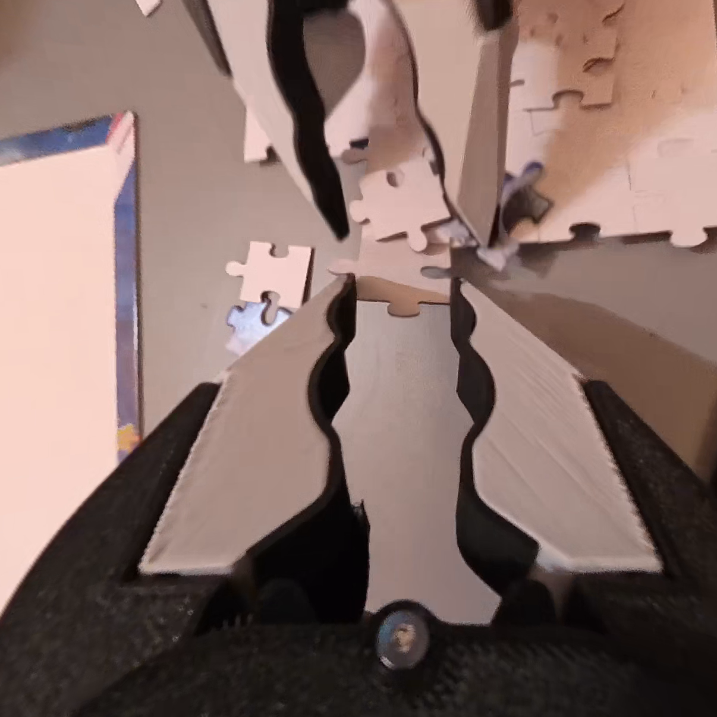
> Depth order question: does the spot at (420, 319) come after the spot at (512, 604) going away from the camera? True or false?
True.
> Can you tell how far the spot at (207, 301) is from the camera, in mm?
235 mm.
> Which one is closer up, the spot at (216, 271) or the spot at (350, 146)?
The spot at (350, 146).
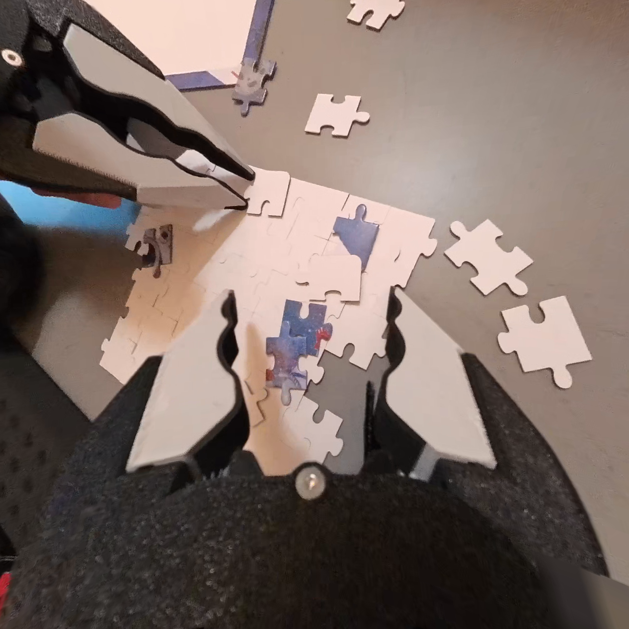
> Depth order question: does the spot at (217, 332) come after the spot at (566, 362) going away from the camera? True or false?
False.
> Can you tell how far the spot at (623, 457) is from the camera, in mm?
114 mm.
> Which one is closer up, the spot at (318, 446) or the spot at (520, 315)?
The spot at (520, 315).
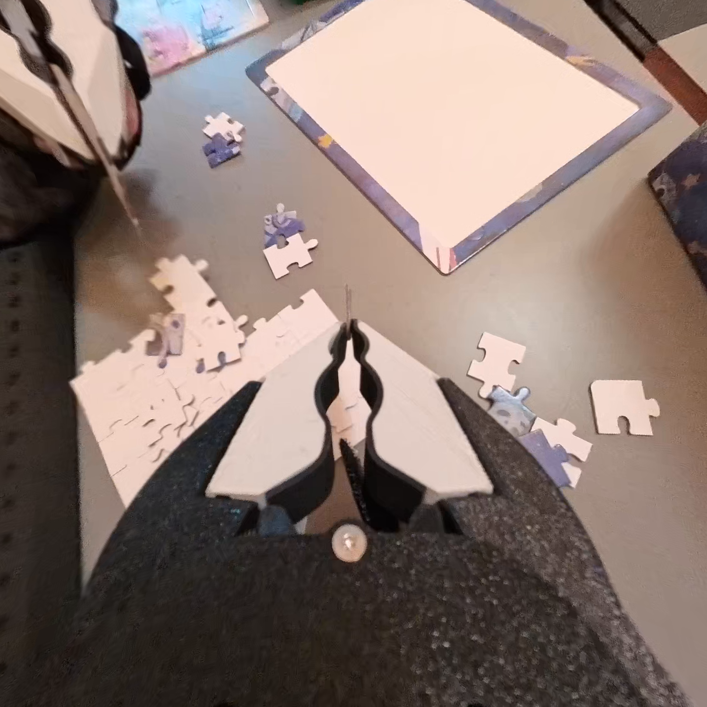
> Depth order question: does the spot at (108, 271) come after the spot at (110, 529) going away from the camera? True or false?
True.
> Can you tell how far the spot at (632, 289) is from the camera, in mm?
191 mm.
> Which one is closer up, the spot at (518, 324) or the spot at (569, 492)?
The spot at (569, 492).
